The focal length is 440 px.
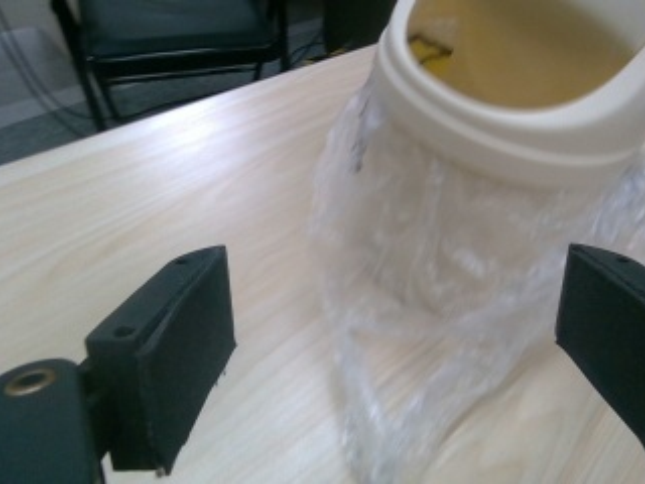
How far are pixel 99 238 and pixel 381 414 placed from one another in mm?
209

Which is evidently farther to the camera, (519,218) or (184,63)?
(184,63)

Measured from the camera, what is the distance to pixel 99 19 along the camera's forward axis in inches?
35.76

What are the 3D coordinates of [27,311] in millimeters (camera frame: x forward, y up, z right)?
(259, -39, -167)

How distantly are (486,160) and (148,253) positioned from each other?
0.22m

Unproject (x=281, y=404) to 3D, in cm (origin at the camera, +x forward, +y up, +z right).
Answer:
(23.5, -8.6, -2.2)

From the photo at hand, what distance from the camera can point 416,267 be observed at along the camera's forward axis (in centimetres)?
20.8

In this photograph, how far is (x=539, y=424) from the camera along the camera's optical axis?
0.770ft

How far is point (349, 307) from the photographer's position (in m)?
0.23

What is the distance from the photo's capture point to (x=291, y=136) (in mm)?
372

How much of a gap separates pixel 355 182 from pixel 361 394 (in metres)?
0.12

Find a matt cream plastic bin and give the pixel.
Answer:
[521, 111]

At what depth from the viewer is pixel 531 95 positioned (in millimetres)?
195

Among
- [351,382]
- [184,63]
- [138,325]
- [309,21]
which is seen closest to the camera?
[138,325]

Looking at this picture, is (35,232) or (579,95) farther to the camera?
(35,232)

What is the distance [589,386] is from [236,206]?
25.7 cm

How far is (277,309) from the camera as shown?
0.885 feet

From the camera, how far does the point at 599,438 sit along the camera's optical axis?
23.2cm
